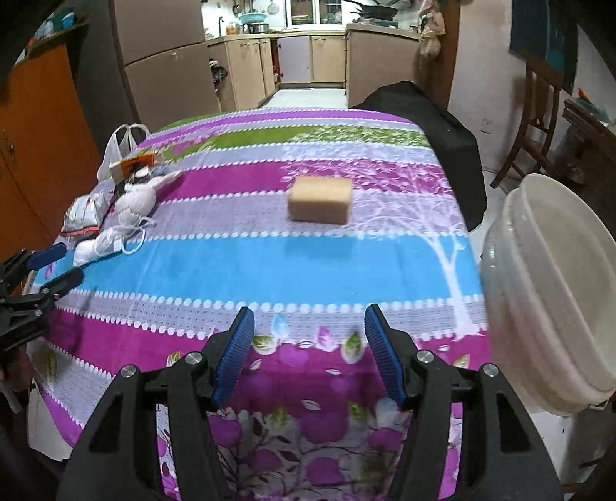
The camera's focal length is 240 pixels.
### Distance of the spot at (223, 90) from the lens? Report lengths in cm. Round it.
127 cm

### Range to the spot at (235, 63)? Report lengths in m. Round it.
1.21 m

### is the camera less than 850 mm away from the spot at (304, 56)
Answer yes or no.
no

